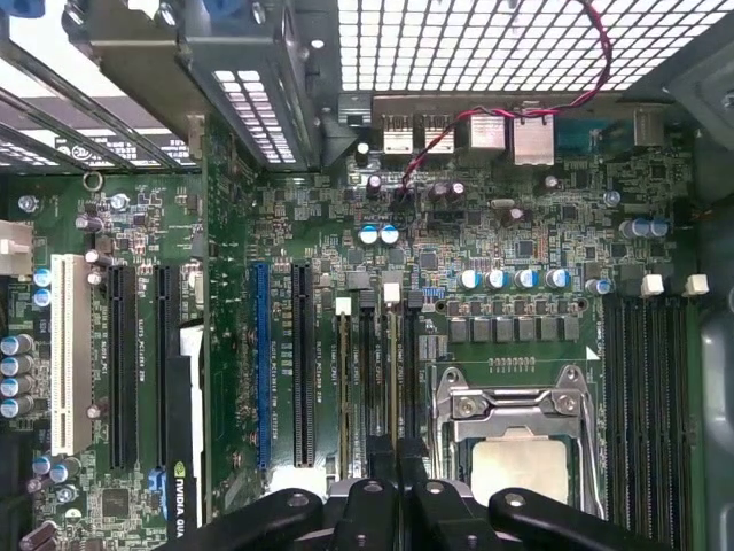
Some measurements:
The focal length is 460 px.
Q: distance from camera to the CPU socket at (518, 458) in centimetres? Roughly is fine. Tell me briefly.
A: Its depth is about 20 cm.
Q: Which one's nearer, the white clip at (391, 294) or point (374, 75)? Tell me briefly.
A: Point (374, 75) sits closer.
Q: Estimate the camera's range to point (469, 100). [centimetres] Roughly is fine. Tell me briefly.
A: It's about 18 cm away.
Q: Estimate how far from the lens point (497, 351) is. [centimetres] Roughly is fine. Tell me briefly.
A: 21 cm from the camera.
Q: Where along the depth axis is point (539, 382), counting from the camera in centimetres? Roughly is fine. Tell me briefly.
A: That's 21 cm.
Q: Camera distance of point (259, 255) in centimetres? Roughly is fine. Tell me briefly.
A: I'd estimate 21 cm.
